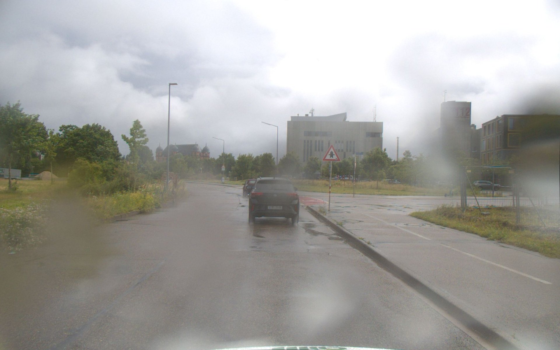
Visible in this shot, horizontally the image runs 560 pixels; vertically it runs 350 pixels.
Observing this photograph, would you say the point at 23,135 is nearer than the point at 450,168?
Yes

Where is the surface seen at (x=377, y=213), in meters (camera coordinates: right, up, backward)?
(3.85, -1.64, -19.52)

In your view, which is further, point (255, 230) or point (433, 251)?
point (255, 230)

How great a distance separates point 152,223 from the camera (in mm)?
15552

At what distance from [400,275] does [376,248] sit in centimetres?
212

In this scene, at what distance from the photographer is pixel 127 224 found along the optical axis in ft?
50.5

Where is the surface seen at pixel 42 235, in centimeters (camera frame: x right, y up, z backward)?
(-563, -141, -1097)

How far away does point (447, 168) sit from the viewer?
190 ft

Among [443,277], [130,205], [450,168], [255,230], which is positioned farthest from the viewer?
[450,168]

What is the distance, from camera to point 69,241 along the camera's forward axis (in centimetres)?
1197

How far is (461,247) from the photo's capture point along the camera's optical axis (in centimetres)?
1033

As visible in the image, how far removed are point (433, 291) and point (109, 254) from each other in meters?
6.33

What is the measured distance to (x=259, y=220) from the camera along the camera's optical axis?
15464mm

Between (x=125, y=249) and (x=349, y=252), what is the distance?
4861 millimetres

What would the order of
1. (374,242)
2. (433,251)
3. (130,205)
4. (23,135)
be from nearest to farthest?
(433,251)
(374,242)
(130,205)
(23,135)

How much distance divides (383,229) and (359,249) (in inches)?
101

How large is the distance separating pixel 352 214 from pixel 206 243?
9.19m

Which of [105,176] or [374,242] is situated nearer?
[374,242]

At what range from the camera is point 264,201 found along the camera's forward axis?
50.9 feet

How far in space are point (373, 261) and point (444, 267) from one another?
5.33 ft

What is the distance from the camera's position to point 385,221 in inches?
633

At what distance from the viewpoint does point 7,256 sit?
9.32 metres

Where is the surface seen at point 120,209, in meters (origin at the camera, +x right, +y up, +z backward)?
(-6.35, -1.37, -18.22)
